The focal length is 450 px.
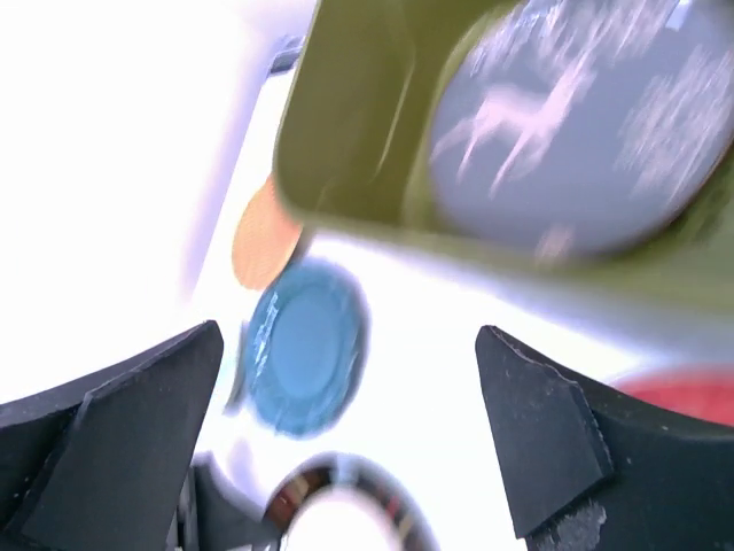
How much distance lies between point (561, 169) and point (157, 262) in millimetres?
684

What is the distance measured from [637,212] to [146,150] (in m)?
0.707

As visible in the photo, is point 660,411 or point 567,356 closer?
point 660,411

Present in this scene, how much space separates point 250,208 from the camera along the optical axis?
0.672 m

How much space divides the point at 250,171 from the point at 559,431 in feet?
2.363

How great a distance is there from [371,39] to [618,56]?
0.631ft

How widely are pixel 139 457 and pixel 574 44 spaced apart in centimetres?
35.8

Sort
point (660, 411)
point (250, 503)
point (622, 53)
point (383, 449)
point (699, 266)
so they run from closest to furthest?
1. point (660, 411)
2. point (699, 266)
3. point (622, 53)
4. point (383, 449)
5. point (250, 503)

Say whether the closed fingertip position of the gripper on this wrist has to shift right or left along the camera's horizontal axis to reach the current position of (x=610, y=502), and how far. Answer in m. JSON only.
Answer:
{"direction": "right", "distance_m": 0.045}

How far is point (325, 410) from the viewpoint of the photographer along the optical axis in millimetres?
471

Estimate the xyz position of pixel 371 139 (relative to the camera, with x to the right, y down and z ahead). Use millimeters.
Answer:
(3, -127, 399)

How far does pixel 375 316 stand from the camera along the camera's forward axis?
0.466 metres

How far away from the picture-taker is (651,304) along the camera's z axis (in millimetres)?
291

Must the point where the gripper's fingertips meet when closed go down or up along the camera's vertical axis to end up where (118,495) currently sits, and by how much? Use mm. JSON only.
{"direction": "down", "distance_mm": 26}

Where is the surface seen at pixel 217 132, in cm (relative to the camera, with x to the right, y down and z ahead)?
(-26.2, -26.2, 78.2)

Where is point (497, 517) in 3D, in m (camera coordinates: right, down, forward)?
(0.097, 0.176, 0.333)

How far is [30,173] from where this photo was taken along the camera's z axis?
630 millimetres

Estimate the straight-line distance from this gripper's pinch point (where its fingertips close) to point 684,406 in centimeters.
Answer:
22.4

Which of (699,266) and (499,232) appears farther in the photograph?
(499,232)

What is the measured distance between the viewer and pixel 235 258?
2.170ft

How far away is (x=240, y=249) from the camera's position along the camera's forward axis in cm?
66.0

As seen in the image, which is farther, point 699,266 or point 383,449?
point 383,449

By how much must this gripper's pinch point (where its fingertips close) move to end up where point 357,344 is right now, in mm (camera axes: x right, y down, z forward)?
(-4, 49, 322)

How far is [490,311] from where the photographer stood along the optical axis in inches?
14.75

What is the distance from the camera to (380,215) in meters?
0.400

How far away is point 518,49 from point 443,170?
0.348 feet

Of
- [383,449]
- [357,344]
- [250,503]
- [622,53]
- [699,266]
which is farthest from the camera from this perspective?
[250,503]
